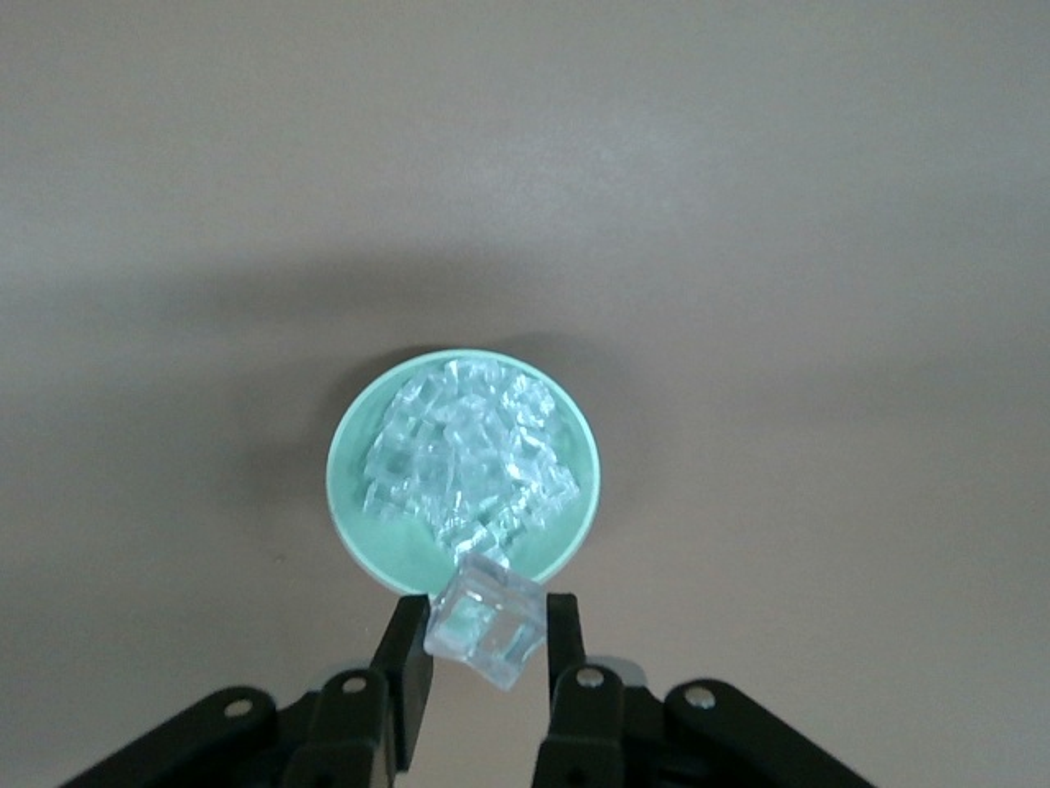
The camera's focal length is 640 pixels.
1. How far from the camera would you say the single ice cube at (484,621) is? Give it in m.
0.167 metres
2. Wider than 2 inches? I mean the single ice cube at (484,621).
nope
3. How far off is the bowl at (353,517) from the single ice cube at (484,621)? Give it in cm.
17.6 centimetres
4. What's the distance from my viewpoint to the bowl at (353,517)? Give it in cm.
32.4 centimetres
